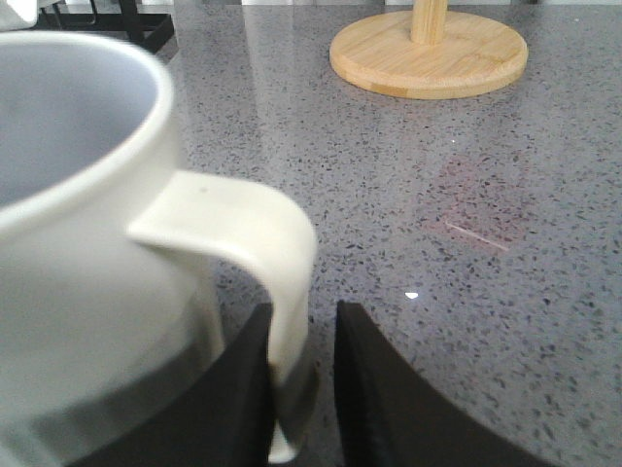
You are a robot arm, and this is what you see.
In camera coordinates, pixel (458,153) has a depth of 24.5 cm.
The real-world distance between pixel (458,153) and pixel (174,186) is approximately 19.3 cm.
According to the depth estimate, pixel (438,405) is 7.2 cm from the camera.
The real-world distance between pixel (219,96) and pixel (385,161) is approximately 12.6 cm.
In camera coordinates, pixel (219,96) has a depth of 30.6 cm.
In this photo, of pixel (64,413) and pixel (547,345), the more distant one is pixel (547,345).
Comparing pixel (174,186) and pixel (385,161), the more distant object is pixel (385,161).
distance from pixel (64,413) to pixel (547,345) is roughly 14.0 cm
